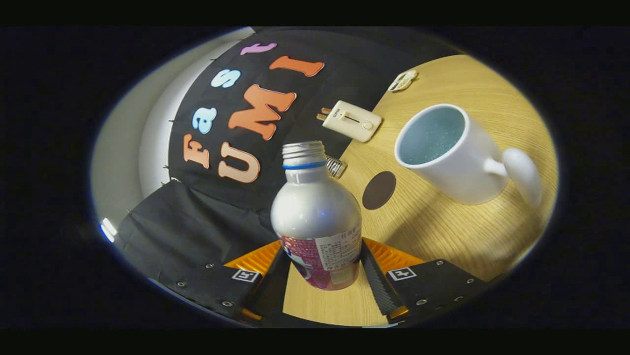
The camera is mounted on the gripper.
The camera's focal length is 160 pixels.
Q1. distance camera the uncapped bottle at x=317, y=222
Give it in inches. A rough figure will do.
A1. About 4 inches.

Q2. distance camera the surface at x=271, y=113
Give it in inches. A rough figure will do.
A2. About 31 inches.

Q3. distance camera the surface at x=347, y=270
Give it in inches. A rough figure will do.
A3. About 5 inches.

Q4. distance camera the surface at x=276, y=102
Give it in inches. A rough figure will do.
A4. About 30 inches.

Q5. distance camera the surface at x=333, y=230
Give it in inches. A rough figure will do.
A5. About 4 inches.

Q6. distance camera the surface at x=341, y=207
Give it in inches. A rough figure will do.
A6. About 4 inches.

